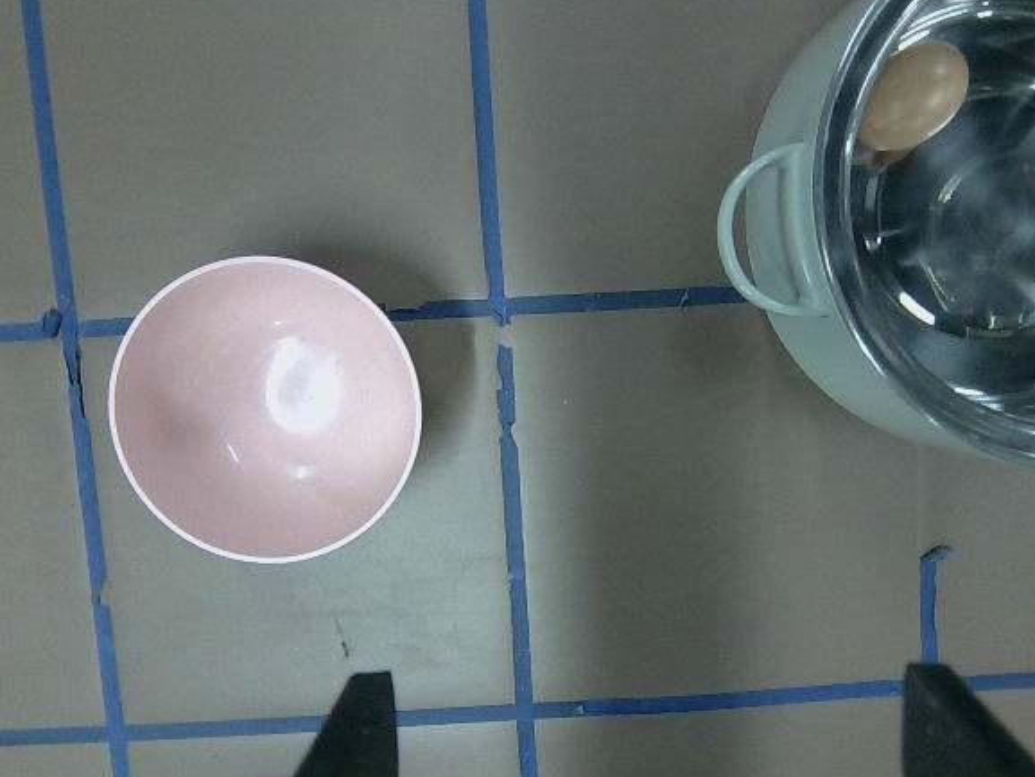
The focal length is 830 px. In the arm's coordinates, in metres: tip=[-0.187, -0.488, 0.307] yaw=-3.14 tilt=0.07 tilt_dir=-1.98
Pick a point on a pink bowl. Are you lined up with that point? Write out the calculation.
Pink bowl: pixel (264, 408)
Spot straight below the gripper: (591, 464)
Gap right in the picture ≈ -0.180 m
Gap up in the picture ≈ 0.037 m
Picture right, in the arm's axes = (cos(yaw), sin(yaw)) = (cos(-3.14), sin(-3.14)) = (-1.000, -0.002)
Picture up, in the arm's axes = (-sin(yaw), cos(yaw)) = (0.002, -1.000)
Move = gap right × picture right + gap up × picture up = -0.180 × (-1.000, -0.002) + 0.037 × (0.002, -1.000) = (0.180, -0.037) m
Target = tip + move = (-0.187, -0.488) + (0.180, -0.037) = (-0.007, -0.525) m
Distance to move = √(0.180² + (-0.037)²) = 0.184 m
Lined up (within 0.02 m)? 0.184 ≥ 0.02, so no
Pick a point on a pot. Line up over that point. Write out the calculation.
Pot: pixel (955, 286)
Spot straight below the gripper: (591, 464)
Gap right in the picture ≈ 0.188 m
Gap up in the picture ≈ 0.094 m
Picture right, in the arm's axes = (cos(yaw), sin(yaw)) = (cos(-3.14), sin(-3.14)) = (-1.000, -0.002)
Picture up, in the arm's axes = (-sin(yaw), cos(yaw)) = (0.002, -1.000)
Move = gap right × picture right + gap up × picture up = 0.188 × (-1.000, -0.002) + 0.094 × (0.002, -1.000) = (-0.188, -0.094) m
Target = tip + move = (-0.187, -0.488) + (-0.188, -0.094) = (-0.375, -0.582) m
Distance to move = √((-0.188)² + (-0.094)²) = 0.210 m
Lined up to begin with (within 0.02 m)? 0.210 ≥ 0.02, so no
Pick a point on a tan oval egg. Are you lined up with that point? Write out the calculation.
Tan oval egg: pixel (922, 83)
Spot straight below the gripper: (591, 464)
Gap right in the picture ≈ 0.155 m
Gap up in the picture ≈ 0.186 m
Picture right, in the arm's axes = (cos(yaw), sin(yaw)) = (cos(-3.14), sin(-3.14)) = (-1.000, -0.002)
Picture up, in the arm's axes = (-sin(yaw), cos(yaw)) = (0.002, -1.000)
Move = gap right × picture right + gap up × picture up = 0.155 × (-1.000, -0.002) + 0.186 × (0.002, -1.000) = (-0.155, -0.186) m
Target = tip + move = (-0.187, -0.488) + (-0.155, -0.186) = (-0.342, -0.674) m
Distance to move = √((-0.155)² + (-0.186)²) = 0.242 m
Lined up (within 0.02 m)? 0.242 ≥ 0.02, so no
